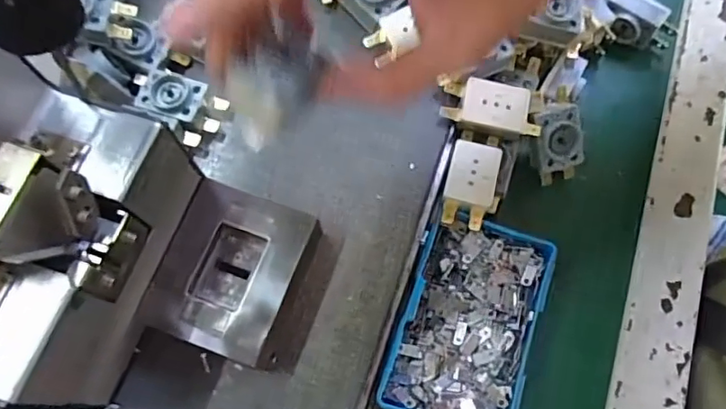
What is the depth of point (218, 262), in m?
0.269
